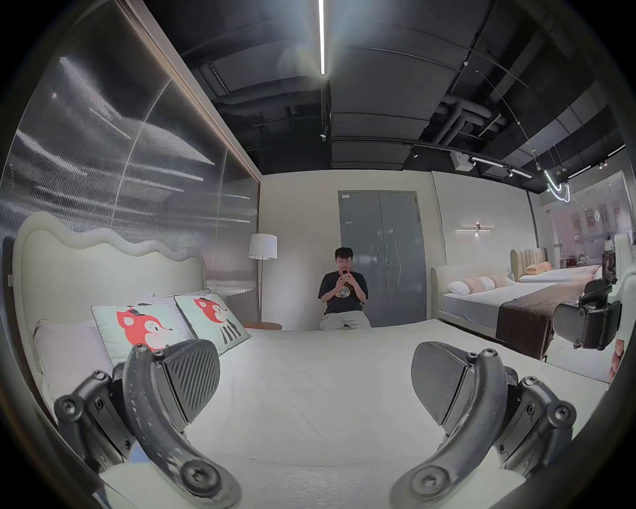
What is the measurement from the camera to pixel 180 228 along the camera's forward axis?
1.259m

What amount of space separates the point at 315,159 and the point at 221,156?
1.850 meters

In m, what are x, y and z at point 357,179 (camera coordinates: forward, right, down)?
(3.131, 0.692, -1.334)

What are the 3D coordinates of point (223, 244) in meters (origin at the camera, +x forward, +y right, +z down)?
(1.982, -1.082, -0.114)

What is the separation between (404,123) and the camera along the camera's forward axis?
1.931 meters

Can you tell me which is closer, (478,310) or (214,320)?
(214,320)

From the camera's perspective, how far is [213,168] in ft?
5.718

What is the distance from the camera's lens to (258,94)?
80.71 inches

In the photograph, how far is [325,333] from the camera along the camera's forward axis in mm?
1269

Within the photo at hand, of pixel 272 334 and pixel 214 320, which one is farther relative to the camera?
pixel 272 334

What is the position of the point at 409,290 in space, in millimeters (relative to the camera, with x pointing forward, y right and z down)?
(2879, 1525, 597)

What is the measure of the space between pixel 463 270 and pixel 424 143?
2.181 meters

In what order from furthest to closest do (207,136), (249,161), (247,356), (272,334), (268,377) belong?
(249,161), (207,136), (272,334), (247,356), (268,377)

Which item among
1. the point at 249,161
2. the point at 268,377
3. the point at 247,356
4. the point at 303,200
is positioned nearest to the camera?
the point at 268,377

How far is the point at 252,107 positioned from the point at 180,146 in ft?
6.107

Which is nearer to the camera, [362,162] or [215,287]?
[215,287]

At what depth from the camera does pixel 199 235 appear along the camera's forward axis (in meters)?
1.524

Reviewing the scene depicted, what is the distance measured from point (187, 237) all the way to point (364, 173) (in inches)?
115.99

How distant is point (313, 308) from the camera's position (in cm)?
287.5

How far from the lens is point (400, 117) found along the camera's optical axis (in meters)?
1.825

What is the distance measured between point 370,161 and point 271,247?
221.3cm

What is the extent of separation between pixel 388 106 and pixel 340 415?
8.659ft

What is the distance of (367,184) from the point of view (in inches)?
122.33
